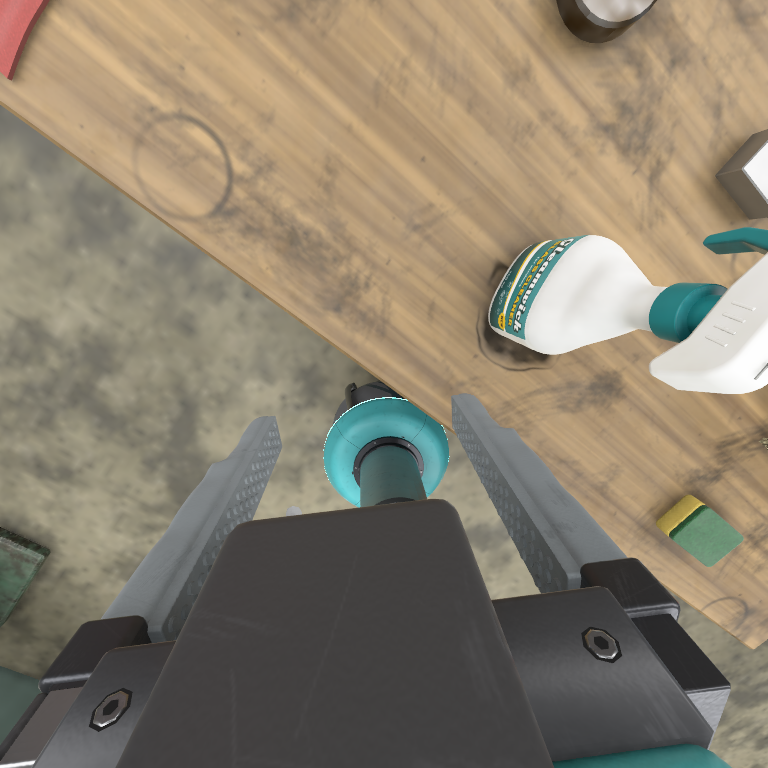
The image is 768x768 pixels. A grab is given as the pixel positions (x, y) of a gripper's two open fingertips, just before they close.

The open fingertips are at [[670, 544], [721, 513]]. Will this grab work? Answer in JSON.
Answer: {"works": true}

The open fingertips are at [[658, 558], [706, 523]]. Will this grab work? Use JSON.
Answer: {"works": false, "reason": "finger_hits_object"}

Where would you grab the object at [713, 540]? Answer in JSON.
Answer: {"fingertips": [[670, 546], [716, 506]]}

